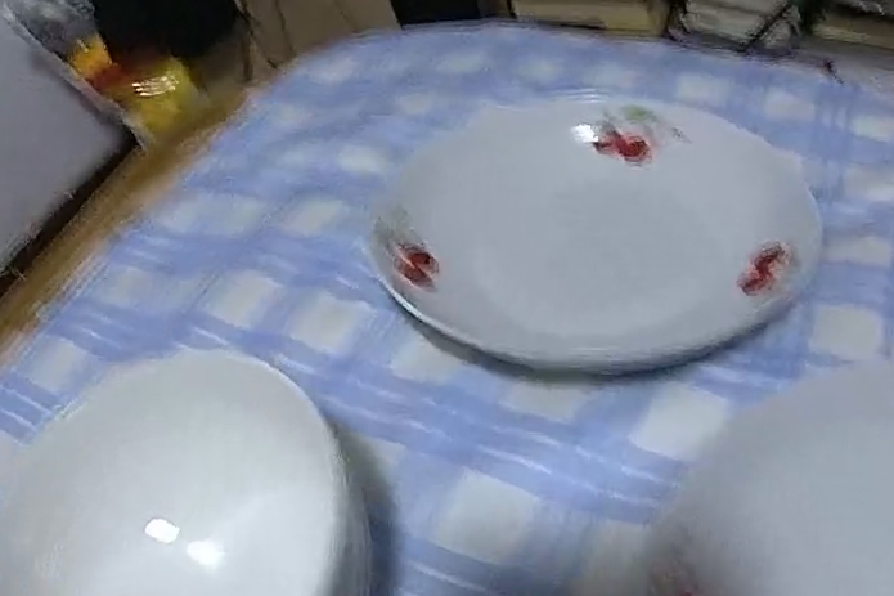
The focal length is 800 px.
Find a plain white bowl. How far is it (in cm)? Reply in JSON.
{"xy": [193, 492], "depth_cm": 26.3}
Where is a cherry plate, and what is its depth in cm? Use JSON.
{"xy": [587, 236], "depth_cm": 35.0}
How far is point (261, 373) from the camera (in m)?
0.235
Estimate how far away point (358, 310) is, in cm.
32.9
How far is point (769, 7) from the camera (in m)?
0.920
